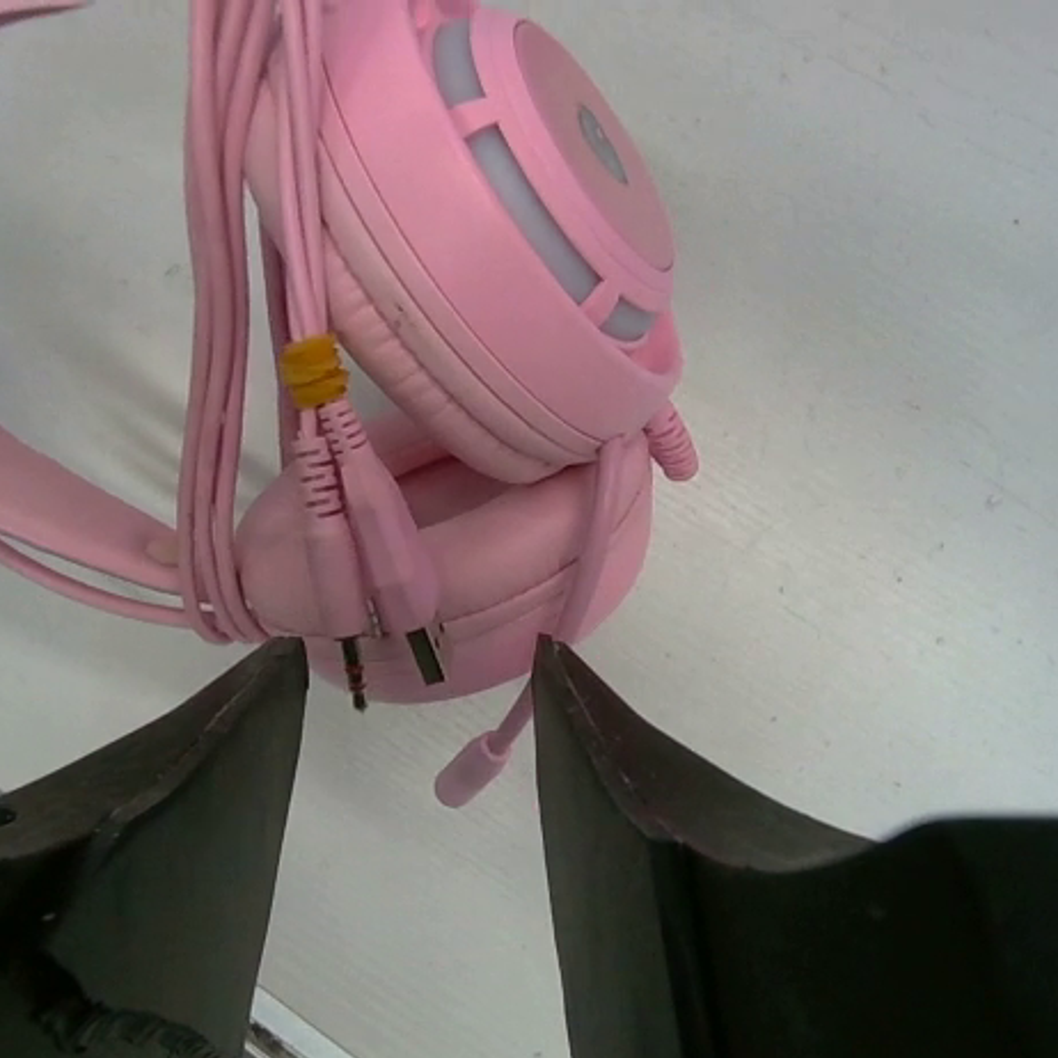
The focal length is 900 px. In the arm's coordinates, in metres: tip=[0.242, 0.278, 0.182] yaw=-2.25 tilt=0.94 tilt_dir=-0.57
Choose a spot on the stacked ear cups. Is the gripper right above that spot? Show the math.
Stacked ear cups: pixel (511, 227)
Spot straight below the gripper: (446, 652)
Gap right in the picture ≈ 0.015 m
Gap up in the picture ≈ 0.072 m
Picture right, in the arm's axes = (cos(yaw), sin(yaw)) = (cos(-2.25), sin(-2.25)) = (-0.628, -0.778)
Picture up, in the arm's axes = (-sin(yaw), cos(yaw)) = (0.778, -0.628)
Move = gap right * picture right + gap up * picture up = 0.015 * (-0.628, -0.778) + 0.072 * (0.778, -0.628) = (0.047, -0.057) m
Goal = tip + move = (0.242, 0.278) + (0.047, -0.057) = (0.289, 0.221) m
Distance to move = sqrt(0.047^2 + (-0.057)^2) = 0.074 m
Lined up (within 0.02 m)? 0.074 >= 0.02, so no
